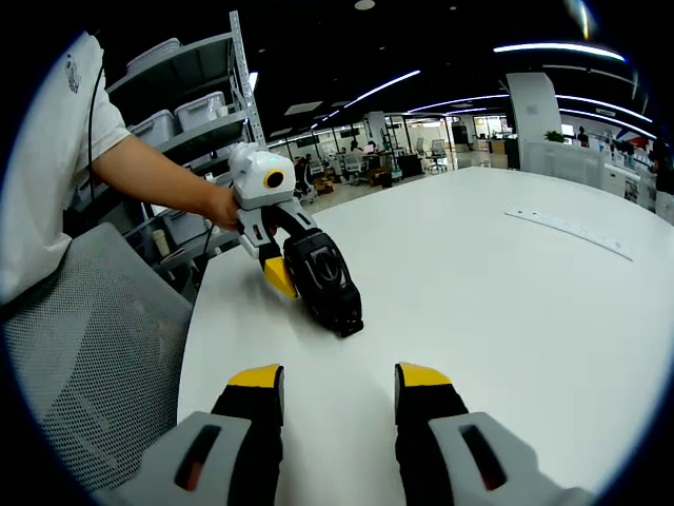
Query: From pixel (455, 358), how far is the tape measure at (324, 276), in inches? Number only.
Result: 5.0
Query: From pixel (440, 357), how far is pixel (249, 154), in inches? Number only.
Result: 11.5
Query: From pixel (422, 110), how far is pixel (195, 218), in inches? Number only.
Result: 242.6
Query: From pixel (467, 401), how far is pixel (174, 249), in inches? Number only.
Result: 54.9
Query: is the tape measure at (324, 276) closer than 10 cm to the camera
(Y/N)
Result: N
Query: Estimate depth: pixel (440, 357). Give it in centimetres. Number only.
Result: 14.9
